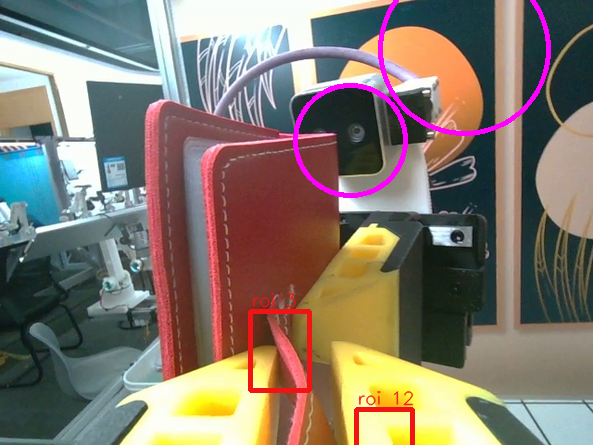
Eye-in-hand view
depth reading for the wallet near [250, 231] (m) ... 0.083
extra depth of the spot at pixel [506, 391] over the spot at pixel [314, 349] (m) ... 0.584
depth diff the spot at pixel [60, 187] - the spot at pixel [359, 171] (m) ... 3.570
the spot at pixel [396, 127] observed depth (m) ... 0.167
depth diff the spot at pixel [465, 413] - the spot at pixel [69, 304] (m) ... -3.258
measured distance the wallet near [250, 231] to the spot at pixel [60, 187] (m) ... 4.414
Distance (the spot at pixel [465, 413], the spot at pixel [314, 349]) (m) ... 0.053
